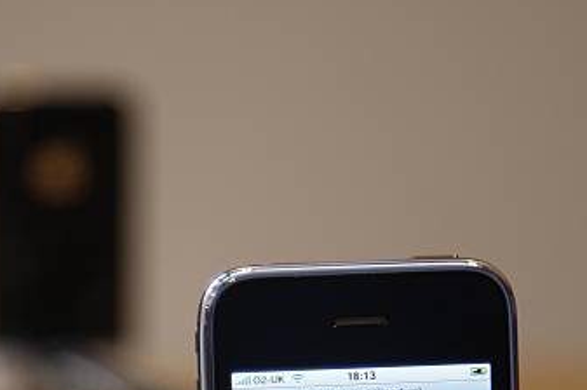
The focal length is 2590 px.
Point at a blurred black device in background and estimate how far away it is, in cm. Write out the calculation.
Location: (54, 220)
Endpoints: (53, 345), (54, 96)
Size in the image = √((54 - 53)² + (345 - 96)²) = 249 px
True size ≈ 12.5 cm
Depth = focal length · true size / size in the image = 2590 · 12.5 / 249 = 130.0 cm
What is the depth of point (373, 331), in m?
0.478
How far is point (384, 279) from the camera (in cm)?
48.3
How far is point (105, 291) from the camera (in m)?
1.319
